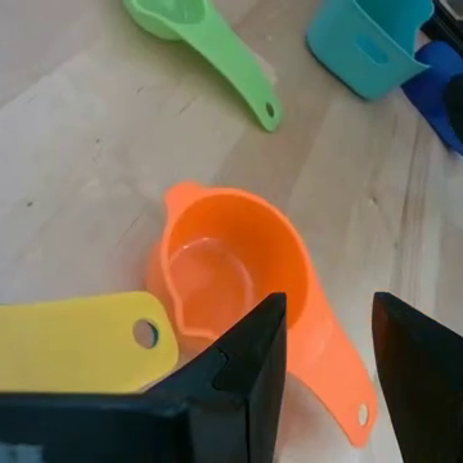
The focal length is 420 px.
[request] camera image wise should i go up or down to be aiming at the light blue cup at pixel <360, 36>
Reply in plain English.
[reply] Move up in the image.
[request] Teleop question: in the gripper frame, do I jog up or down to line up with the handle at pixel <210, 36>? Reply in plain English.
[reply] Go up.
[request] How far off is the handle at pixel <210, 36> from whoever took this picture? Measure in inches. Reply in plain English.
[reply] Looks like 10.1 inches.
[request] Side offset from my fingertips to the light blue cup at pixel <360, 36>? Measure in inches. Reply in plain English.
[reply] Estimate: 1.8 inches to the right.
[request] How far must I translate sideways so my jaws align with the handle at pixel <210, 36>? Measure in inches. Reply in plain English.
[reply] Looks like 2.3 inches to the left.
